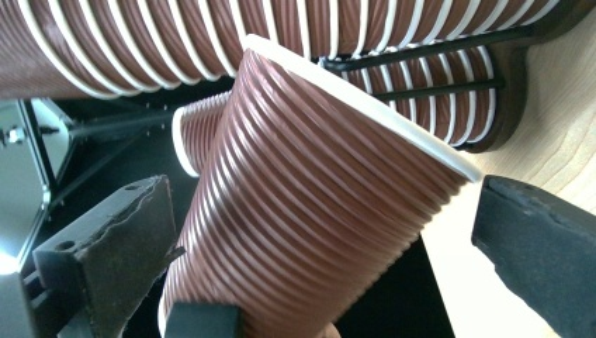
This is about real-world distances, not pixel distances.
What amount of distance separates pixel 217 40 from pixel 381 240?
0.415 feet

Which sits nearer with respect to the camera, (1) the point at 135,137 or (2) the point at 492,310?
(2) the point at 492,310

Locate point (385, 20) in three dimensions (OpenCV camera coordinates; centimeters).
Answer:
(4.5, -7.5, 15.4)

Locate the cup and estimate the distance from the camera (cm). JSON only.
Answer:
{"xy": [309, 204], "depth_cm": 8.3}

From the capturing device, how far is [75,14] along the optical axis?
14.4 cm

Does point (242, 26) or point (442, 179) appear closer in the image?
point (442, 179)

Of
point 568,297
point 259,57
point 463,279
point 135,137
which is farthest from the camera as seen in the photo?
point 135,137

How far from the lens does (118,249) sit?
6.6 centimetres

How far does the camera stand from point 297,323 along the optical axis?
0.104 metres

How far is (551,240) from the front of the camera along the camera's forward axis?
67 millimetres

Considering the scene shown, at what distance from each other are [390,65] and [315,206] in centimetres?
16.6

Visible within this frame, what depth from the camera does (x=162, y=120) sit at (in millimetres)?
1473

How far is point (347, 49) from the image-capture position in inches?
6.78

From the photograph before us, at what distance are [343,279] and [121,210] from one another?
6.6 centimetres

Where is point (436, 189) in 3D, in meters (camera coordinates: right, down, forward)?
(0.037, 0.006, 0.082)

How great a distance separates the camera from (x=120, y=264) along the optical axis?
6.7cm

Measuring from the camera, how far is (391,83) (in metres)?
0.212

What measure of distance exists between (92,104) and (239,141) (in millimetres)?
1682
